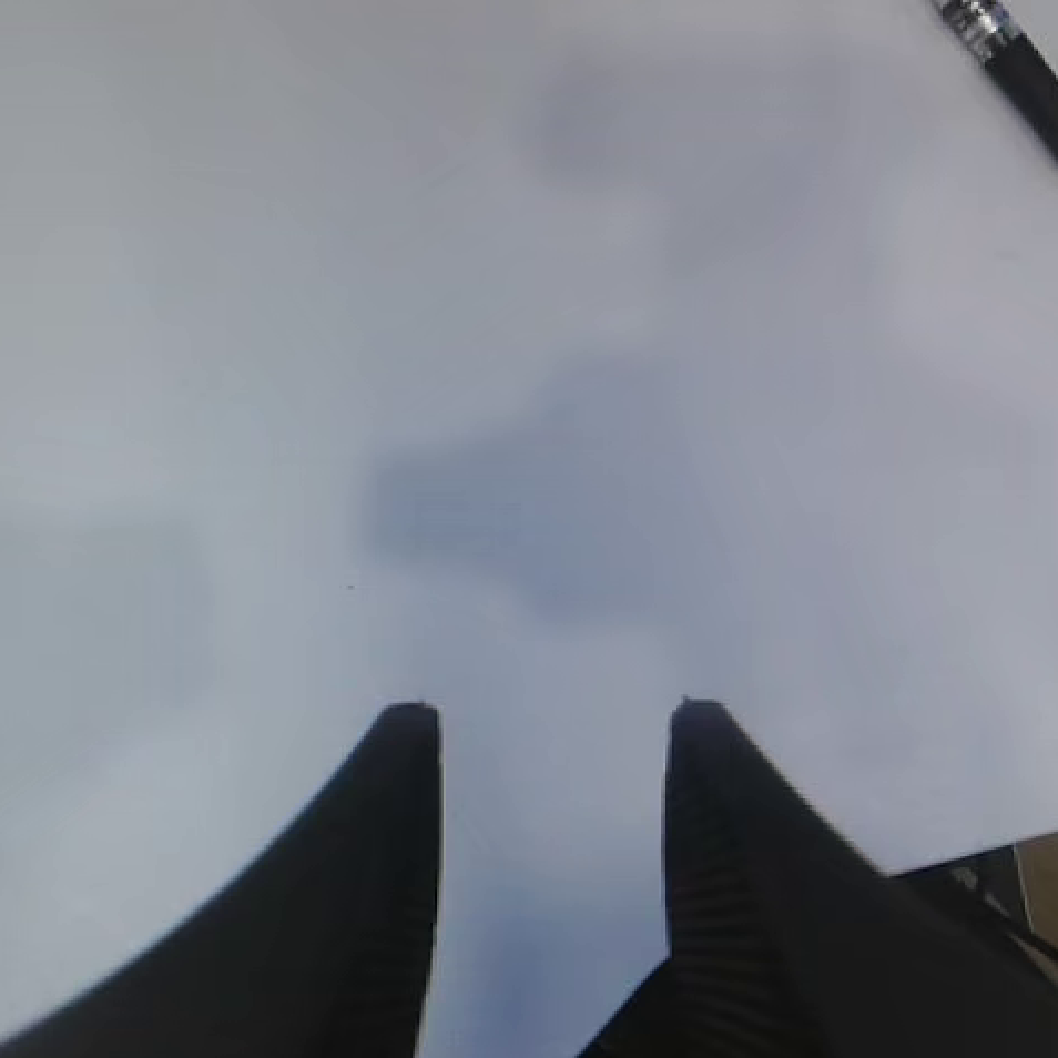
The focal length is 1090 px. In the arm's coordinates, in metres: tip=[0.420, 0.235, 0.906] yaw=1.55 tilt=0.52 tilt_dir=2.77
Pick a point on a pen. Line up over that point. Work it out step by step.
Pen: pixel (1019, 78)
Where the gripper would land: (439, 703)
Gap right in the image ≈ 0.148 m
Gap up in the image ≈ 0.159 m
Image right, in the arm's axes = (cos(yaw), sin(yaw)) = (cos(1.55), sin(1.55)) = (0.021, 1.000)
Image up, in the arm's axes = (-sin(yaw), cos(yaw)) = (-1.000, 0.021)
Move = gap right * image right + gap up * image up = 0.148 * (0.021, 1.000) + 0.159 * (-1.000, 0.021) = (-0.156, 0.151) m
Goal = tip + move = (0.420, 0.235) + (-0.156, 0.151) = (0.264, 0.386) m
Length of the move = sqrt((-0.156)^2 + 0.151^2) = 0.217 m
Lined up before the move (within 0.02 m)? 0.217 >= 0.02, so no
